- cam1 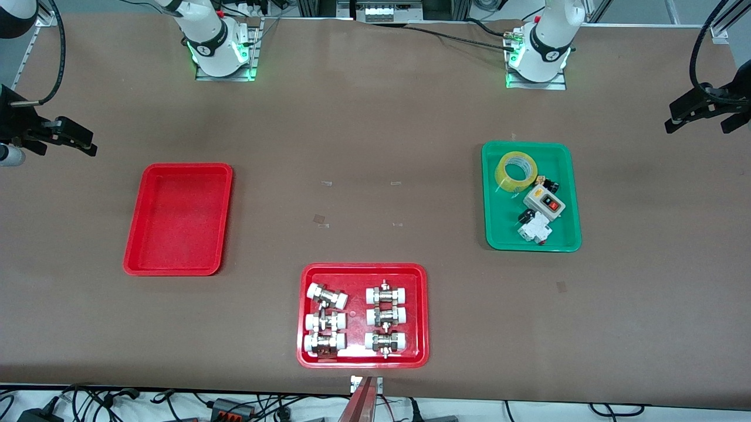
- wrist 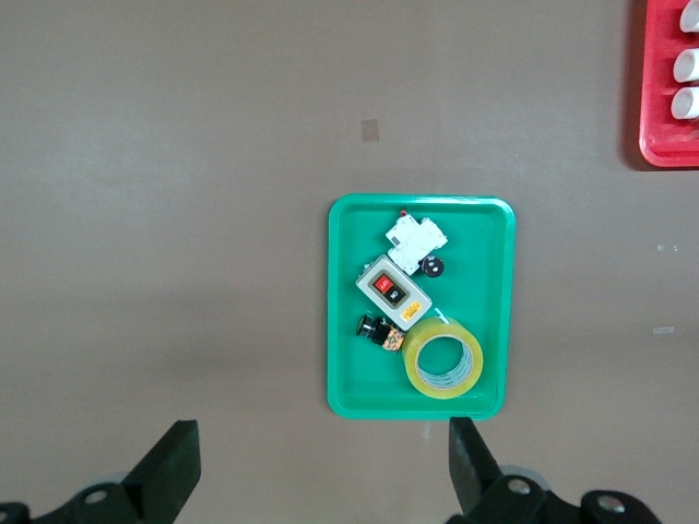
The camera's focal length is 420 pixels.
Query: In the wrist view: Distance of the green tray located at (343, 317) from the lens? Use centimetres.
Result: 62.8
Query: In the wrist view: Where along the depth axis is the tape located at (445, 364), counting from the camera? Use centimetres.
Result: 64.8
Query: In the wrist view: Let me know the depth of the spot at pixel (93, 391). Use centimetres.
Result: 65.7
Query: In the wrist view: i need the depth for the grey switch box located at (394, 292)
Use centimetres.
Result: 58.1
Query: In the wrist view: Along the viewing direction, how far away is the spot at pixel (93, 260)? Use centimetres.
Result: 63.0
